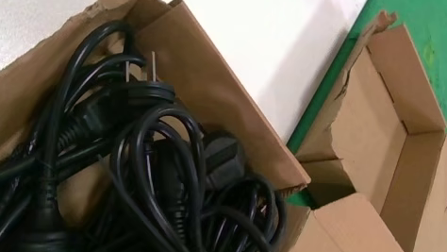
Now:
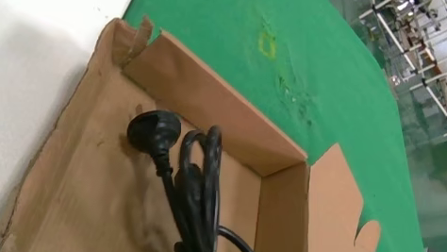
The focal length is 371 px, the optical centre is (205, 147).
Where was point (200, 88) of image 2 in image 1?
[405, 61]
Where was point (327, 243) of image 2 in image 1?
[440, 185]
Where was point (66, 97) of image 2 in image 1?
[337, 42]
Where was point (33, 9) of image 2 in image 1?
out of view
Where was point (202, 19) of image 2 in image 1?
[398, 23]
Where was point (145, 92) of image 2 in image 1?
[369, 55]
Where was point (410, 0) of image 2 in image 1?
out of view
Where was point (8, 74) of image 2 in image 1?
[321, 21]
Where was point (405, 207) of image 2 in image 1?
out of view
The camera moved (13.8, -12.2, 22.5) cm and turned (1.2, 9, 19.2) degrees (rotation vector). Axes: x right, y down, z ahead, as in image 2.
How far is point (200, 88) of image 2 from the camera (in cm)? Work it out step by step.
In image 1: (405, 61)
Lens distortion: small
Corrected for the turn = (405, 61) rotated by (-1.2, -9, -19.2) degrees = (301, 26)
Shift in x = 301 - 200 = 101 px
Pixels from centre = 301 - 205 = 96 px
Depth = (focal length * move right - pixels from centre * move ahead) / shift = (371 * 13.8 - 96 * 22.5) / 101 = (5119.8 - 2160) / 101 = 2959.8 / 101 = 29.3 cm
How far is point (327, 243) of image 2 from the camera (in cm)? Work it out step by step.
In image 1: (440, 185)
Lens distortion: small
Corrected for the turn = (440, 185) rotated by (-1.2, -9, -19.2) degrees = (367, 125)
Shift in y = 125 - 243 = -118 px
Pixels from centre = 125 - 147 = -22 px
Depth = (focal length * move down - pixels from centre * move ahead) / shift = (371 * (-12.2) - (-22) * 22.5) / (-118) = (-4526.2 - (-495)) / (-118) = -4031.2 / (-118) = 34.2 cm
